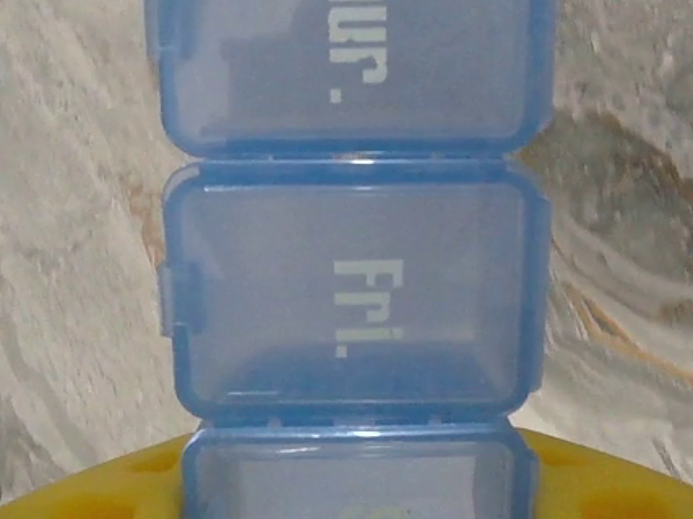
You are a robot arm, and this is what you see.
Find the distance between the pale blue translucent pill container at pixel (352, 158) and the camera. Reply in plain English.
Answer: 6.3cm, roughly.
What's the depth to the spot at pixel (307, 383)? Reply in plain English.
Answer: 6.8cm, roughly.
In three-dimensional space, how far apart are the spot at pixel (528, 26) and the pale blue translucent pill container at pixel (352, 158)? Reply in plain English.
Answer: Roughly 2.1cm in a straight line.
